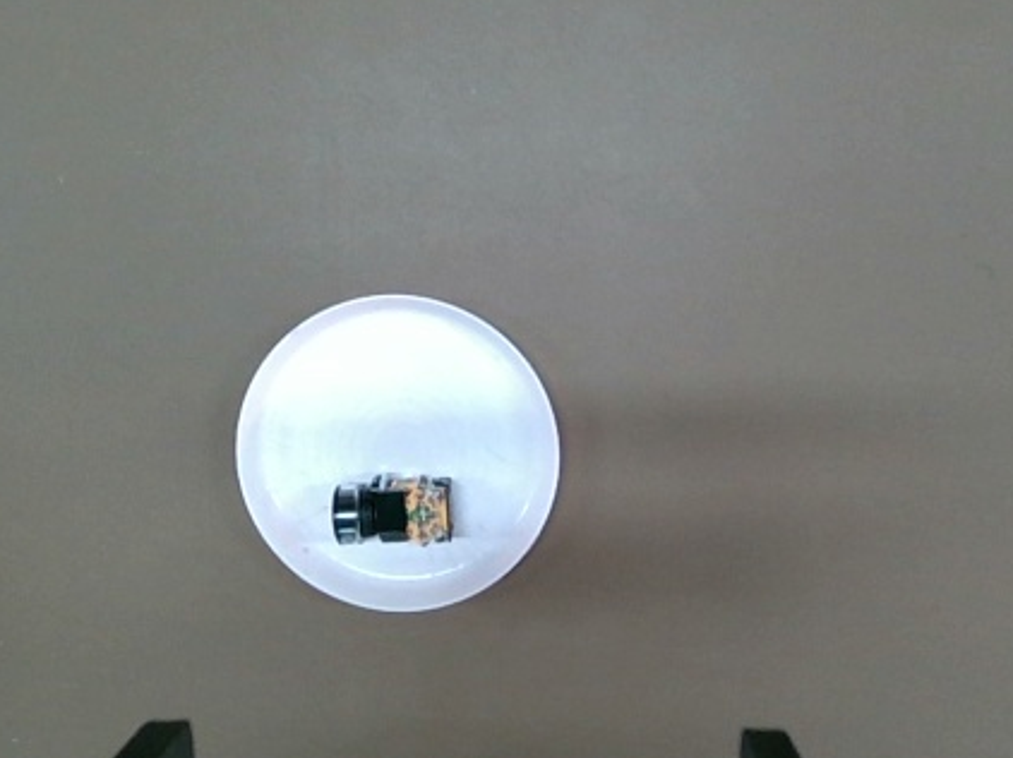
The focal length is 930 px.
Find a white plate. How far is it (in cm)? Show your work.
Pixel: (394, 384)
Opposite edges: (236, 453), (558, 453)
Size in pixels = 558 − 236 = 322 px
Real size ≈ 18.5 cm
Distance from the camera = focal length × real size ÷ size in pixels = 930 × 18.5 ÷ 322 = 53.4 cm
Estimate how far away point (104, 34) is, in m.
0.511
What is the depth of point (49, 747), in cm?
58.4
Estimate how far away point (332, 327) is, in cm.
52.7
